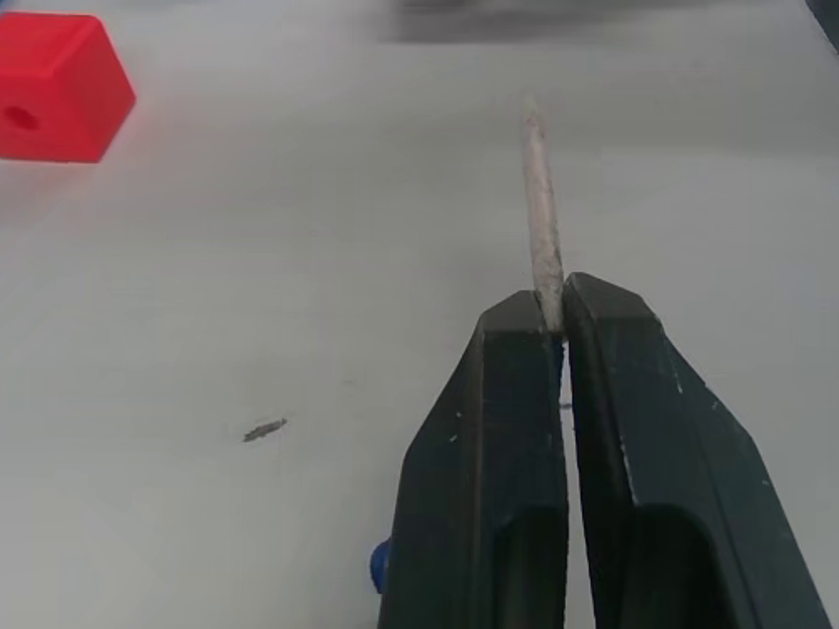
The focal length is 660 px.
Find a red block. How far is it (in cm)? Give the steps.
Pixel: (49, 95)
Edge pixels: (48, 14), (48, 161)
Size in the image = 161 - 14 = 147 px
Real size ≈ 3.9 cm
Distance = focal length × real size / size in the image = 660 × 3.9 / 147 = 17.5 cm
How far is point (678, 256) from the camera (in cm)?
16.3
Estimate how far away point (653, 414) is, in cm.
6.7
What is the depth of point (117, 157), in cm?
18.3
